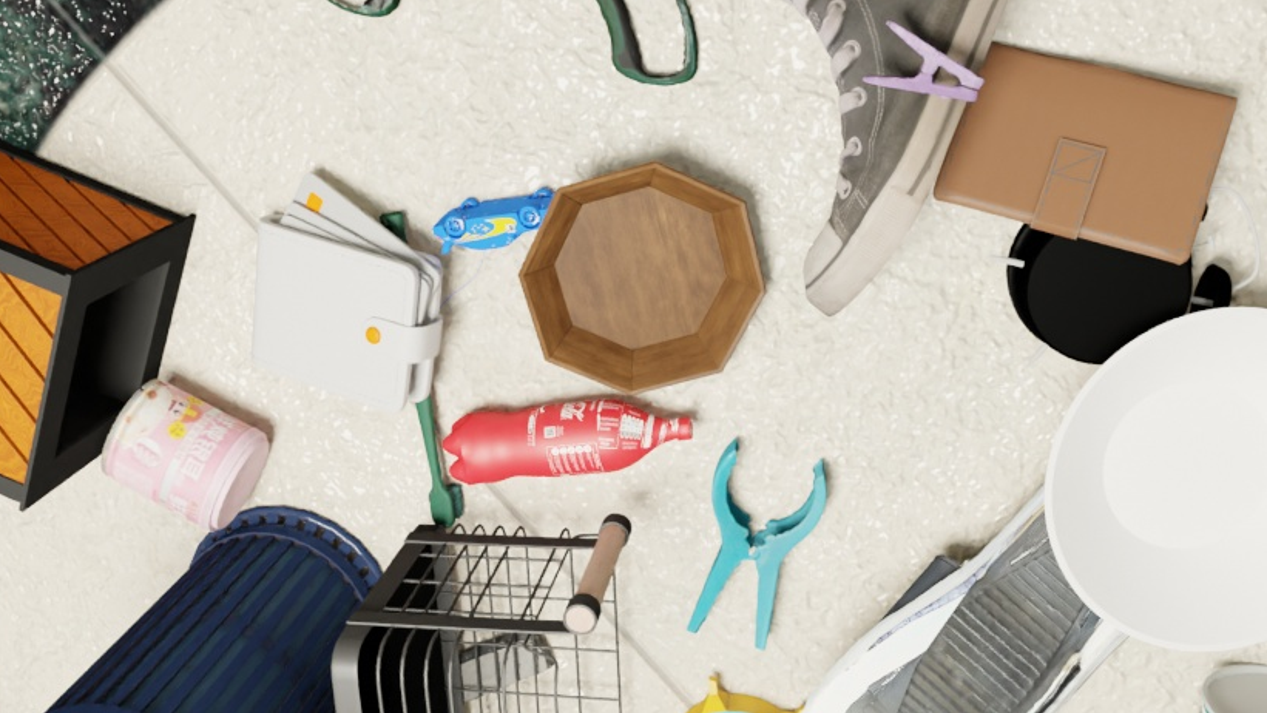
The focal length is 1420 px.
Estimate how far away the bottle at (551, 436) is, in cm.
80.2
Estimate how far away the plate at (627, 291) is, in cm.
75.6
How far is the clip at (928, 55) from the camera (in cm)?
62.2
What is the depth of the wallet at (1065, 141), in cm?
67.9
